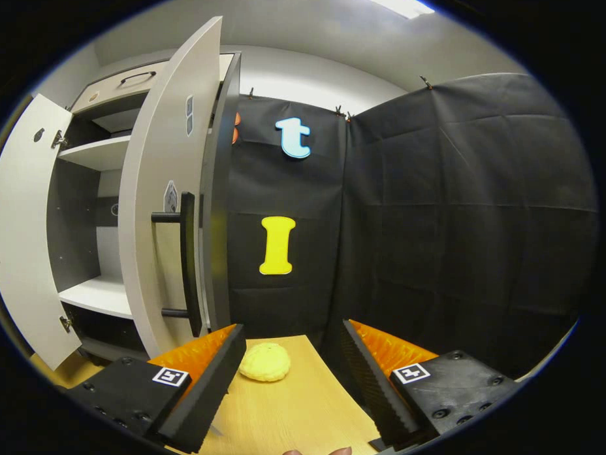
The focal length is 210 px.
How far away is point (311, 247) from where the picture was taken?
3.638 feet

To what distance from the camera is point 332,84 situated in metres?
1.246

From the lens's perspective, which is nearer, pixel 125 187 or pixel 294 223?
pixel 125 187

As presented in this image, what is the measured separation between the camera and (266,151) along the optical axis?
3.211 ft

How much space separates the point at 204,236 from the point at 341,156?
1076 millimetres

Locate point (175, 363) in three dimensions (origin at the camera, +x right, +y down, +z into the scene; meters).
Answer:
(-0.063, 0.077, 0.069)

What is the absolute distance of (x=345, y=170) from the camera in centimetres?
118.8

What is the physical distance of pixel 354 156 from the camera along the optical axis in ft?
3.685

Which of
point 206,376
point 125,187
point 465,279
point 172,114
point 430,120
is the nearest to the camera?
point 206,376

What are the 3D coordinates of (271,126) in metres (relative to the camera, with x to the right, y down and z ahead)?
(-0.160, -0.611, 0.988)

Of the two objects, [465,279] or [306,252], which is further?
[306,252]

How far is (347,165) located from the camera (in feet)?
3.859

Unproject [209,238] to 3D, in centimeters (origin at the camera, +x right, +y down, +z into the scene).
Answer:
(-15.9, 2.0, 32.9)

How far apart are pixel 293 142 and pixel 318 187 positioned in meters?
0.306

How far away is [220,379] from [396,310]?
2.974ft

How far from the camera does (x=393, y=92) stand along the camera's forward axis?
5.458ft

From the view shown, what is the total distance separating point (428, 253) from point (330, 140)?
2.920ft

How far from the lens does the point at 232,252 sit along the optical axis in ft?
3.050

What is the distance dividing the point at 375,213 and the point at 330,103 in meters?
0.926

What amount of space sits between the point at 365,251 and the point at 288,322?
2.022 ft

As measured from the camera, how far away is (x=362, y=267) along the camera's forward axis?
1.016 metres

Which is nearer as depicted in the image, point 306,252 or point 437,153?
point 437,153

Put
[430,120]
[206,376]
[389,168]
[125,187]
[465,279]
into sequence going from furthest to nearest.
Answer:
[389,168], [430,120], [465,279], [125,187], [206,376]
